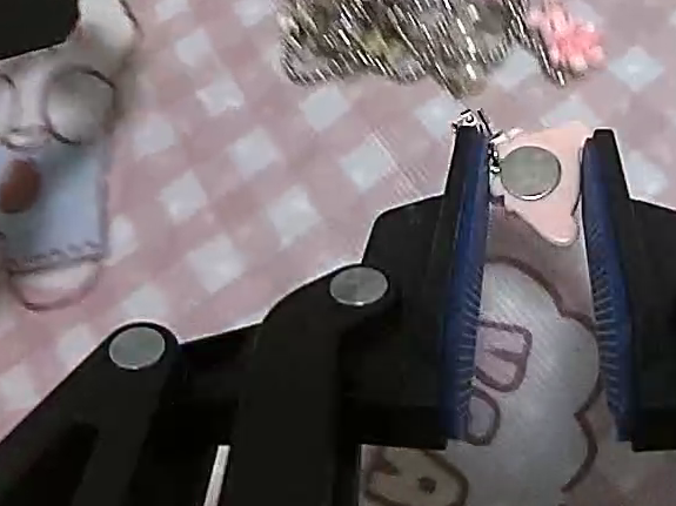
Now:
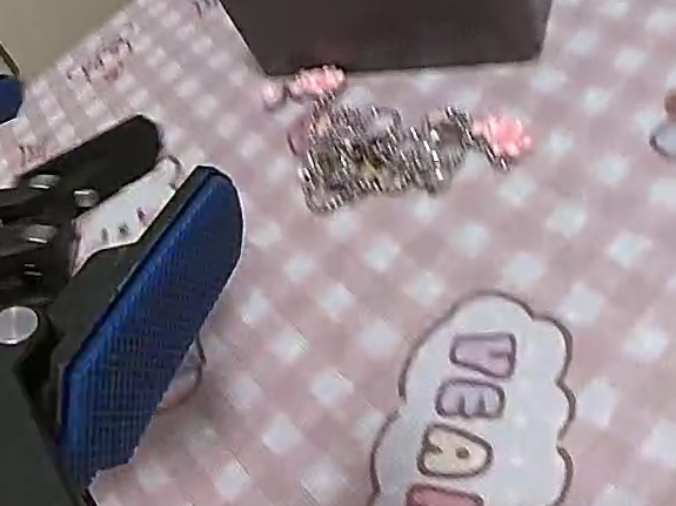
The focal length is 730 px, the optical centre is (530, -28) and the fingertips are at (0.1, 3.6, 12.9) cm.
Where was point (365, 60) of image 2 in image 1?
out of view
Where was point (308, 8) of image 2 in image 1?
out of view
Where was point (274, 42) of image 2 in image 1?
out of view
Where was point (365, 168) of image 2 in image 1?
[371, 37]
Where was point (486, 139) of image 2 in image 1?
[543, 36]
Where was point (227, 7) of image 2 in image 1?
out of view
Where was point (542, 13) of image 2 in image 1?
out of view
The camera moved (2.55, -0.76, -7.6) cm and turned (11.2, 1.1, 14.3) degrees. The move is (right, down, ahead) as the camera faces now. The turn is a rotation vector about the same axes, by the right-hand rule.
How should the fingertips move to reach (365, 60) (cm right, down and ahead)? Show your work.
Same point in image 1: out of view, so can't triangulate
Depth by eye ≈ 32.0 cm
Right of the camera ≈ -7.4 cm
Down from the camera ≈ 3.9 cm
From the fingertips = (right, down, depth) - fingertips = (-7.4, 3.9, 32.0) - (0.1, 3.6, 12.9) = (-7.5, 0.3, 19.1) cm
Between the fingers? no
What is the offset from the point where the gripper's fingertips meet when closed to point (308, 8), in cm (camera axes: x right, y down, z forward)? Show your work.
Same point in image 1: out of view, so can't triangulate
Depth by eye ≈ 30.5 cm
Right of the camera ≈ -9.6 cm
Down from the camera ≈ 1.6 cm
From the fingertips = (right, down, depth) - fingertips = (-9.6, 1.6, 30.5) - (0.1, 3.6, 12.9) = (-9.7, -2.0, 17.6) cm
Between the fingers? no
